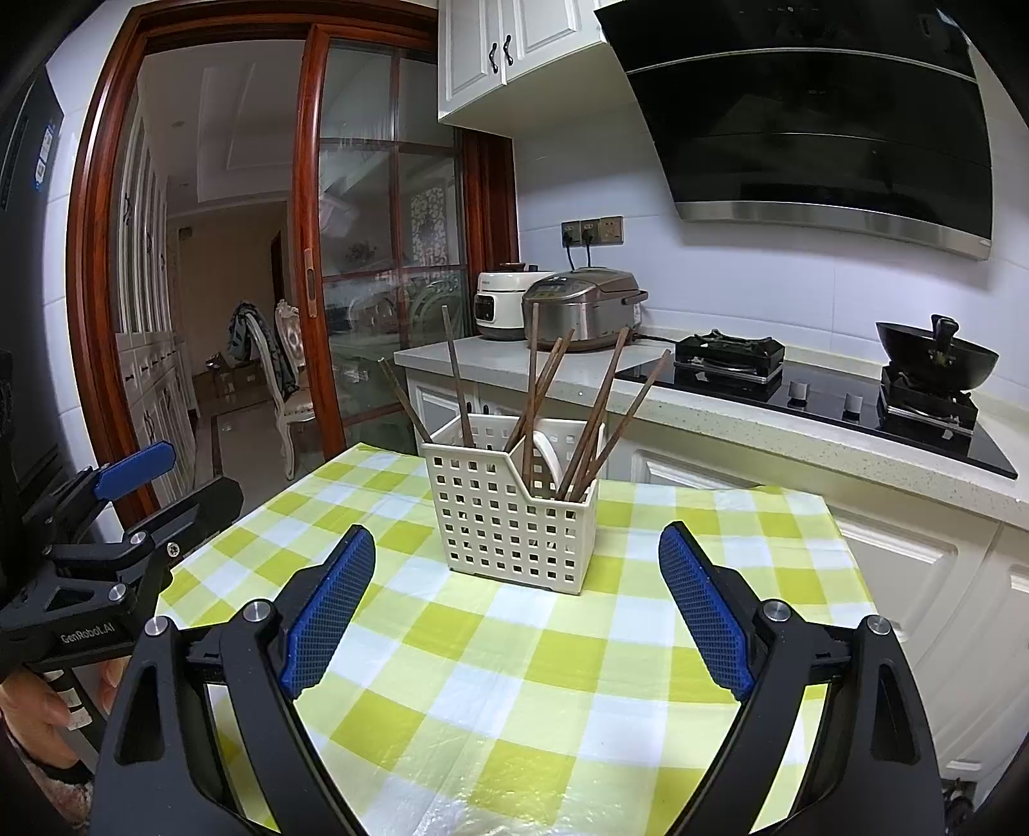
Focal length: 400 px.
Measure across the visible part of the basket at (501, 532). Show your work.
Real size ≈ 16.2 cm
Edges: (502, 579), (513, 417)
Size in the image = √((513 - 502)² + (579 - 417)²) = 162 px
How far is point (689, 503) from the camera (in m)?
0.49
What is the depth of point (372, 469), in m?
0.64
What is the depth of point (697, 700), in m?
0.22
